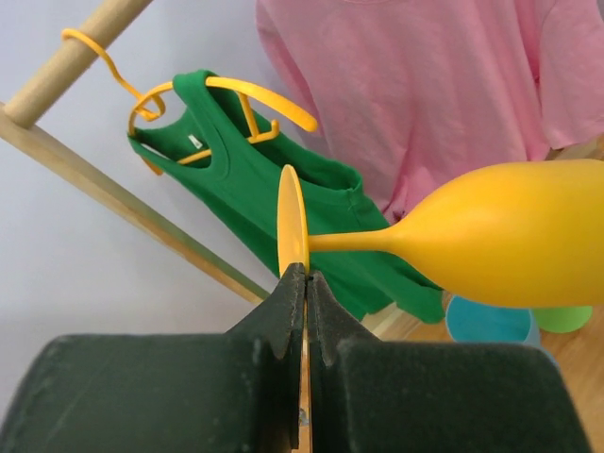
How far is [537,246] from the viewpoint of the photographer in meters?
0.15

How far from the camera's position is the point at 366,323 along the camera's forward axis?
0.65m

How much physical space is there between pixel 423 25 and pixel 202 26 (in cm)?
33.5

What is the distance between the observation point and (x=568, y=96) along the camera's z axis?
435mm

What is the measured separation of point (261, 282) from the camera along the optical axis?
0.78m

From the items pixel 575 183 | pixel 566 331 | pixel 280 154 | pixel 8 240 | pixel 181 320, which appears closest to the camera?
pixel 575 183

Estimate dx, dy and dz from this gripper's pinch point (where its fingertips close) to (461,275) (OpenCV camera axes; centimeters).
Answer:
(6.9, 0.1, 1.3)

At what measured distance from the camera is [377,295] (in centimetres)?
63.7

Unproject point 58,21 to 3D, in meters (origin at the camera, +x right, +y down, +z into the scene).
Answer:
(-0.333, -0.279, 0.487)

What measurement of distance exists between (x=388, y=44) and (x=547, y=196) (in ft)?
1.40

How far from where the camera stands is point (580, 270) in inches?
5.74

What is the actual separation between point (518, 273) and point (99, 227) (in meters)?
0.61

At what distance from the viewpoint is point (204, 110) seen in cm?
33.6

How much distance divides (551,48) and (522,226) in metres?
0.38

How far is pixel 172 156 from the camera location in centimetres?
50.8

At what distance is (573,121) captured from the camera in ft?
1.48

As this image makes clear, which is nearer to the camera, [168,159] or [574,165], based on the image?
[574,165]

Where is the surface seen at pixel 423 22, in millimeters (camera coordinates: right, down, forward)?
(143, -258, 453)

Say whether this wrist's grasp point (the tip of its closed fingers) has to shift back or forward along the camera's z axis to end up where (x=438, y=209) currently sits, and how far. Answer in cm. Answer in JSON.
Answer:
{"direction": "forward", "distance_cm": 2.0}

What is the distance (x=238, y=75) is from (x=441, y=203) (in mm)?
541

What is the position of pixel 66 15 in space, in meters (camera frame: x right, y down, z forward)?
(-0.324, -0.288, 0.489)

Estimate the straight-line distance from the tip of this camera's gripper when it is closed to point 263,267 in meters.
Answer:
0.63

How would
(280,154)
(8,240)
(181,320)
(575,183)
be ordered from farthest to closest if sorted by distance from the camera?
1. (181,320)
2. (8,240)
3. (280,154)
4. (575,183)

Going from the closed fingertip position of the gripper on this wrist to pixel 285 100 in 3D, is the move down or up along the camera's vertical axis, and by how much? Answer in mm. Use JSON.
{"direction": "up", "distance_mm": 122}

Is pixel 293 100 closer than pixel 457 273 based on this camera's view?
No

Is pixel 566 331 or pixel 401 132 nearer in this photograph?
pixel 566 331

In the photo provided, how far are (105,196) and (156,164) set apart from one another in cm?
14.1
